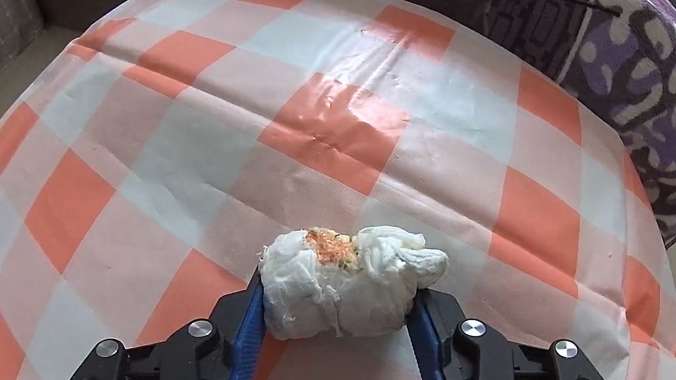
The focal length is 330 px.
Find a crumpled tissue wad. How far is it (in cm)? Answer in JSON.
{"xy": [347, 284], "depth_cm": 9.2}
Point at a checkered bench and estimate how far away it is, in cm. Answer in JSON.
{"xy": [181, 139], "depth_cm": 14.5}
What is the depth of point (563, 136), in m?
0.17
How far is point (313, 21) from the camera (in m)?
0.20
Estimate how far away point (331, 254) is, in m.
0.10
